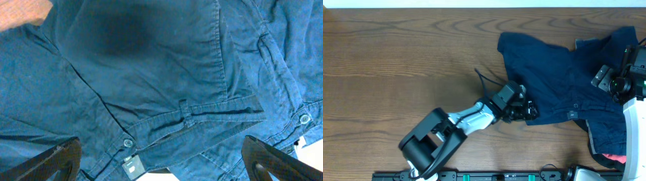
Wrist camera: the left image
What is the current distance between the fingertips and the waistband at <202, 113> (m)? ~0.172 m
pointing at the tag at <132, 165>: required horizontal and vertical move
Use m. 0.046 m to the left; 0.154 m down
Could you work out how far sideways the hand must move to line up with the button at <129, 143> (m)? 0.050 m to the left
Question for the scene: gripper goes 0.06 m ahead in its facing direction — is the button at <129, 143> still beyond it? yep
